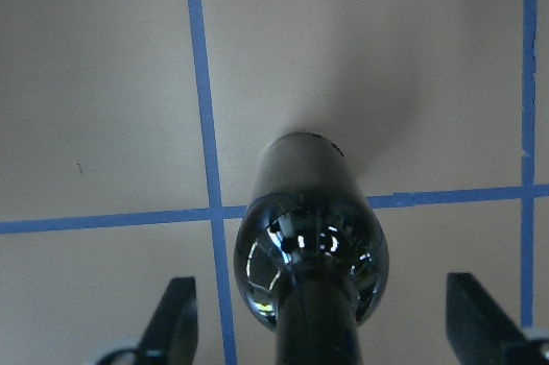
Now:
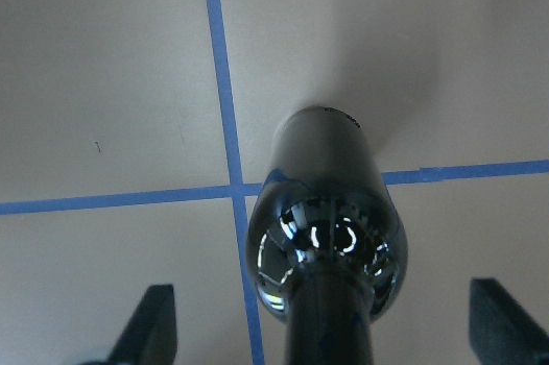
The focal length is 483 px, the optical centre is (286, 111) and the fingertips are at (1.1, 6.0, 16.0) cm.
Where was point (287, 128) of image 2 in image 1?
[269, 152]
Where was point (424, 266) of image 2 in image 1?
[400, 288]
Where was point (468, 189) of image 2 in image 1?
[440, 214]
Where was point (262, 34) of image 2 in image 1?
[244, 62]
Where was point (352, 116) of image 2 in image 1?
[332, 141]
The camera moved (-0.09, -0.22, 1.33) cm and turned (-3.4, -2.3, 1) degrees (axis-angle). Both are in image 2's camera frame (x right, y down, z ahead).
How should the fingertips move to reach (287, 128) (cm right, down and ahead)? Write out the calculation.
In image 1: (269, 152)
Lens distortion: small
With the camera's turn undone = (269, 152) rotated by (3.4, 2.3, -1) degrees = (289, 123)
Disparity in y = 123 - 128 = -5 px, too small to triangulate
Depth by eye: about 34.2 cm
Right of the camera = (x - centre x) * depth / focal length = (287 - 286) * 34.2 / 483 = 0.1 cm
Down from the camera = (y - centre y) * depth / focal length = (128 - 111) * 34.2 / 483 = 1.2 cm
Offset = (right, down, depth) - fingertips = (0.1, 1.2, 34.2) - (1.1, 6.0, 16.0) = (-1.0, -4.8, 18.2) cm
Between the fingers? no
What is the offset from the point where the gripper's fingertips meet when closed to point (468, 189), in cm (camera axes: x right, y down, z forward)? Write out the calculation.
In image 1: (440, 214)
Lens distortion: small
With the camera's turn undone = (440, 214) rotated by (3.4, 2.3, -1) degrees = (461, 183)
Disparity in x = 461 - 468 = -7 px, too small to triangulate
Depth by eye: about 35.9 cm
Right of the camera = (x - centre x) * depth / focal length = (468 - 286) * 35.9 / 483 = 13.5 cm
Down from the camera = (y - centre y) * depth / focal length = (189 - 111) * 35.9 / 483 = 5.8 cm
Offset = (right, down, depth) - fingertips = (13.5, 5.8, 35.9) - (1.1, 6.0, 16.0) = (12.4, -0.2, 19.9) cm
Between the fingers? no
